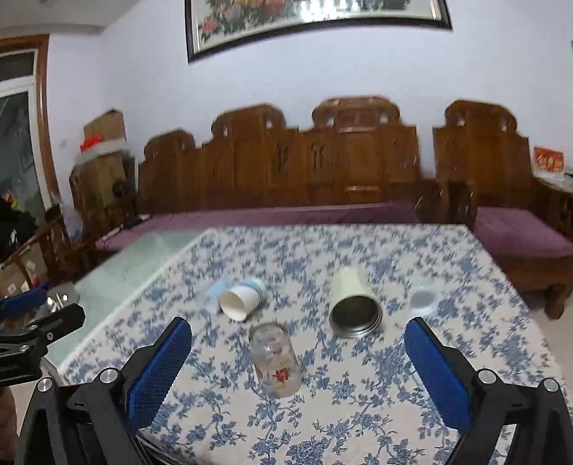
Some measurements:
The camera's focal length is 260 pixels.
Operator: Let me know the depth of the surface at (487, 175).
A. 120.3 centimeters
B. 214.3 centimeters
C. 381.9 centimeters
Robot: A
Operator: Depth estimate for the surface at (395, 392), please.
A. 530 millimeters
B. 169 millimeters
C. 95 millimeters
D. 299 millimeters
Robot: D
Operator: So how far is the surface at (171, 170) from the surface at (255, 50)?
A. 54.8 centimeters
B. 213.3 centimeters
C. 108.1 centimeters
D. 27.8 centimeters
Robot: C
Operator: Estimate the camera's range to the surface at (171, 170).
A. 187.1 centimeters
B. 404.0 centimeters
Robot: A
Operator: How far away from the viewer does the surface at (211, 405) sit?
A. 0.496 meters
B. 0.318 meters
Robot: B
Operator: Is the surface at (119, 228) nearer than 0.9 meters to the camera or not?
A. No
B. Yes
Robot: A
